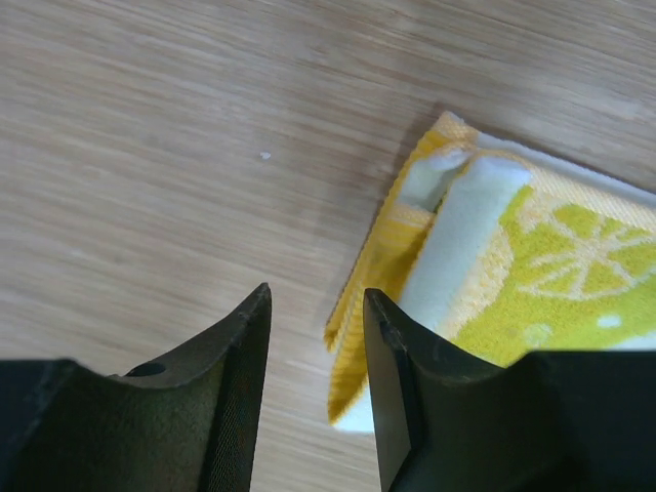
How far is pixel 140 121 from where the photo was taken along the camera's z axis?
156 millimetres

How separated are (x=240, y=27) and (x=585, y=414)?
141mm

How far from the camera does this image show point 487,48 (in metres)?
0.123

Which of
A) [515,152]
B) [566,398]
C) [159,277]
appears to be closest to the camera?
[566,398]

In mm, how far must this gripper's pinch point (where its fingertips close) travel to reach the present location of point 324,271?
32

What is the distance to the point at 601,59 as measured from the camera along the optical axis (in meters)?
0.119

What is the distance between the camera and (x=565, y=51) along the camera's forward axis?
120 mm

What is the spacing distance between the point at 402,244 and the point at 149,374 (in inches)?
3.83

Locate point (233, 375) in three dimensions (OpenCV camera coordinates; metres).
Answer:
(-0.018, 0.024, 0.077)

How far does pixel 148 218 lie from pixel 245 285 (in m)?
0.053

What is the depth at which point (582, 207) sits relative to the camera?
13.4 centimetres

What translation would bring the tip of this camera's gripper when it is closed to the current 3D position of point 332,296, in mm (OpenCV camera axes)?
(5, 4, 38)

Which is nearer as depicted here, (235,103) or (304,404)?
(235,103)

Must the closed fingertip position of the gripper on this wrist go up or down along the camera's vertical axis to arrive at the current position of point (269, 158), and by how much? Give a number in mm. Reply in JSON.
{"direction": "up", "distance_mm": 53}

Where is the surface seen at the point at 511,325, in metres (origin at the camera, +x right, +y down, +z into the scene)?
(0.073, 0.031, 0.160)

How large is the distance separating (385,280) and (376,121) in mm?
58

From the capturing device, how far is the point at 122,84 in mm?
149

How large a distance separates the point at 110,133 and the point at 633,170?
19.4 cm

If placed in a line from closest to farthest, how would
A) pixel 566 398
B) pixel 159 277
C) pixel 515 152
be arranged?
pixel 566 398, pixel 515 152, pixel 159 277

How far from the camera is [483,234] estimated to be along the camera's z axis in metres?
0.138

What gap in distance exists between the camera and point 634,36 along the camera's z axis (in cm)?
11.5

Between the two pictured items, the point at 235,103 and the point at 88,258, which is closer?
the point at 235,103

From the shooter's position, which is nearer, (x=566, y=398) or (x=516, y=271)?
(x=566, y=398)

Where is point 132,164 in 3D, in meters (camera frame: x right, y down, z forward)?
(-0.082, -0.035, 0.167)

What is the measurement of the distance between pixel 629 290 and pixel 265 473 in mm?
258

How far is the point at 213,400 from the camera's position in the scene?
0.063 m

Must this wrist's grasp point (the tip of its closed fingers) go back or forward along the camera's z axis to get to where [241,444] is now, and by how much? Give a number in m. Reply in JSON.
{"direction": "back", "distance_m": 0.066}
